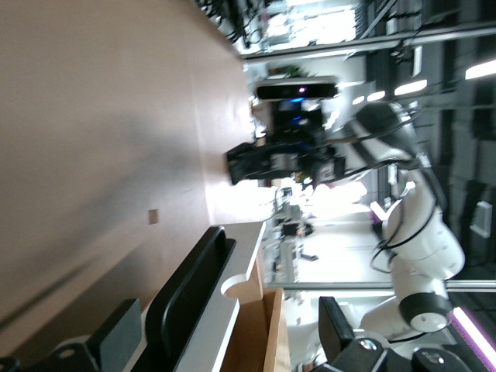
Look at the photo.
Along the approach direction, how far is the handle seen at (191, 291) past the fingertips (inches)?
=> 2.8 in
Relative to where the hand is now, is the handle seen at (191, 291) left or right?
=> left
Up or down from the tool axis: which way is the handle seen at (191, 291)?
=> down
